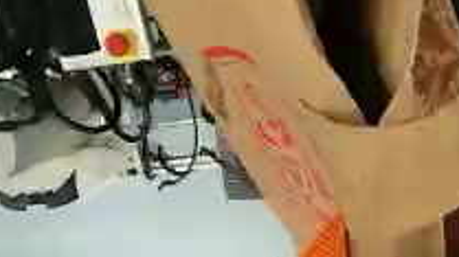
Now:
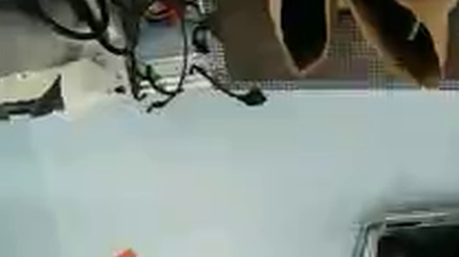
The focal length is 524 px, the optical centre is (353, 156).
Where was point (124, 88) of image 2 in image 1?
[136, 170]
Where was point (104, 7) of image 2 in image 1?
[116, 95]
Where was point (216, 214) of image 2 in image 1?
out of view
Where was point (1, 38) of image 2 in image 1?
[19, 144]
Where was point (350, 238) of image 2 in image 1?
out of view
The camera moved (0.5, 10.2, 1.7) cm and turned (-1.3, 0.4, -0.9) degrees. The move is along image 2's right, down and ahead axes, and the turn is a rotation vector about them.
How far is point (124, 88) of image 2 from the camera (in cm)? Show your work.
Match in image 1: (136, 170)
Lens distortion: small
Without the rotation = (136, 170) rotated by (1.3, -0.4, 0.9) degrees = (132, 155)
Disparity in y = 155 − 88 = 67 px
Pixels from centre = 155 − 156 = -1 px
Depth = (focal length × move down − pixels from centre × move ahead) ÷ disparity = (524 × 10.2 − (-1) × 1.7) ÷ 67 = (5344.8 − (-1.7)) ÷ 67 = 5346.5 ÷ 67 = 79.8 cm
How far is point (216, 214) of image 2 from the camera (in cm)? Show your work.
Match in image 1: out of view, so can't triangulate
Estimated depth ≈ 134.7 cm
